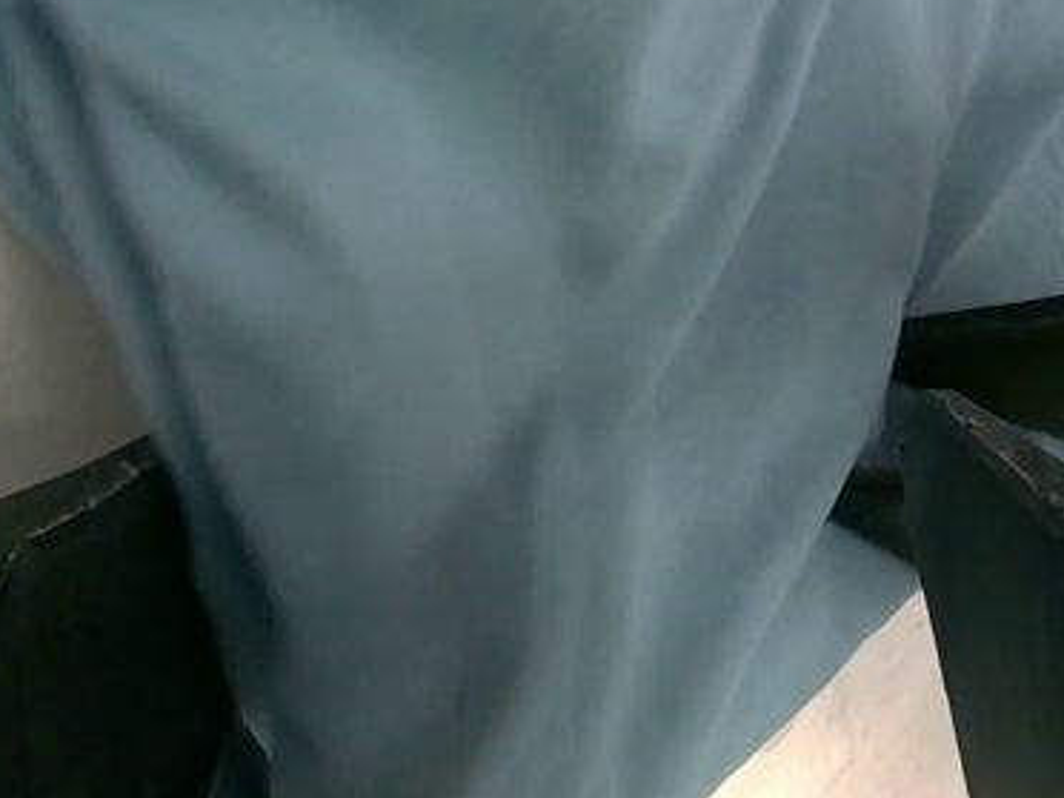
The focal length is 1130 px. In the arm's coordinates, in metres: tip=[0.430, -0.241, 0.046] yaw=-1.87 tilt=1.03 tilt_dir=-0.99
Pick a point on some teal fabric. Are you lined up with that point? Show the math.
Teal fabric: at (516, 15)
Where the gripper would land if lowered straight down: (552, 401)
Offset right in the picture ≈ -0.008 m
Offset up in the picture ≈ 0.051 m
Picture right, in the arm's axes = (cos(yaw), sin(yaw)) = (cos(-1.87), sin(-1.87)) = (-0.295, -0.956)
Picture up, in the arm's axes = (-sin(yaw), cos(yaw)) = (0.956, -0.295)
Move = offset right × picture right + offset up × picture up = -0.008 × (-0.295, -0.956) + 0.051 × (0.956, -0.295) = (0.051, -0.007) m
Target = tip + move = (0.430, -0.241) + (0.051, -0.007) = (0.481, -0.248) m
Distance to move = √(0.051² + (-0.007)²) = 0.051 m
Lined up (within 0.02 m)? 0.051 ≥ 0.02, so no
